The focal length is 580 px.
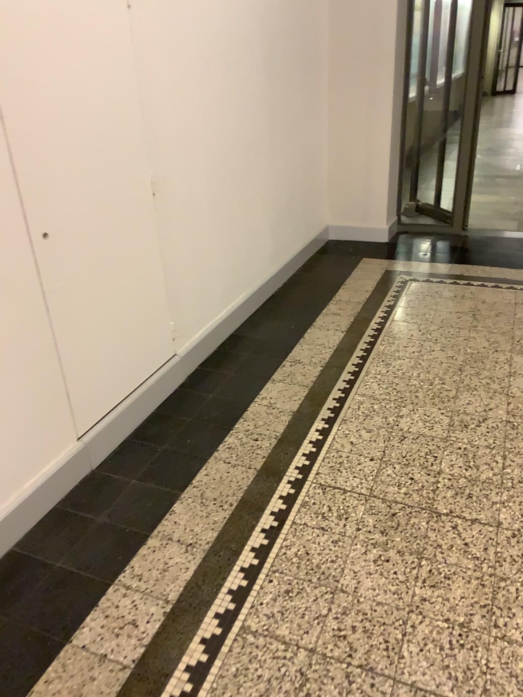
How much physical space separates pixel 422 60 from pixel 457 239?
4.44ft

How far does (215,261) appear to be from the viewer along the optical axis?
9.62ft

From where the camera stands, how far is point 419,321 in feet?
10.4

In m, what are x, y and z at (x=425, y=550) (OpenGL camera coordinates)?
(0.49, -0.62, -1.71)

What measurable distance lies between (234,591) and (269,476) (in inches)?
19.8

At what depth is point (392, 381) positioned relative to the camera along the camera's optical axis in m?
2.61

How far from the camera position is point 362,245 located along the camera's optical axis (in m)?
4.45

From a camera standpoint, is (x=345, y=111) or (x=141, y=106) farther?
(x=345, y=111)

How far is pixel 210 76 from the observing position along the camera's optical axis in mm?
2611

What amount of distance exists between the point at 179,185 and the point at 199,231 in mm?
276

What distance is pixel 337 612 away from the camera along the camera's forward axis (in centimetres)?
154

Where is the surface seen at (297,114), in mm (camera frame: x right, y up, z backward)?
(233, 1444, -3674)

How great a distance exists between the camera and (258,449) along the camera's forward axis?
7.20 ft

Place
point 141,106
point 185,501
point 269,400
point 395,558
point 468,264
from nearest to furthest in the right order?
point 395,558, point 185,501, point 141,106, point 269,400, point 468,264

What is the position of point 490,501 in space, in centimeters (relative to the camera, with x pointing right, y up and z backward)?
(75, -52, -188)

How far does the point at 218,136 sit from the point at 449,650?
7.56ft

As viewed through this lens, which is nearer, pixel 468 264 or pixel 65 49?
pixel 65 49

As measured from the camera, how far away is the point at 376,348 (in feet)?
9.52

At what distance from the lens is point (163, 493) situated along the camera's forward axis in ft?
6.56

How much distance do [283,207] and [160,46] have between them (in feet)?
5.13

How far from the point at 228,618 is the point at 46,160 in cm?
142

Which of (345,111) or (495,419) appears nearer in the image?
(495,419)

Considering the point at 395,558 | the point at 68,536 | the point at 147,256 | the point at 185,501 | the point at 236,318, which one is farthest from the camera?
the point at 236,318
